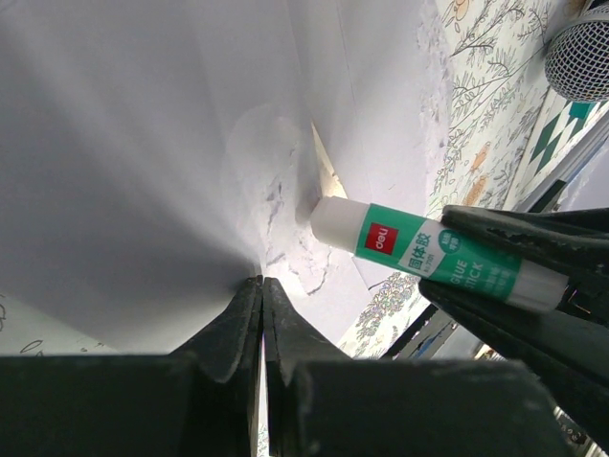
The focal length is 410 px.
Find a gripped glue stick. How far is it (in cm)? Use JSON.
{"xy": [405, 241], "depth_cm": 12.9}
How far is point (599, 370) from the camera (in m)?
0.099
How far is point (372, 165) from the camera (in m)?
0.172
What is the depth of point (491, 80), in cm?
21.5
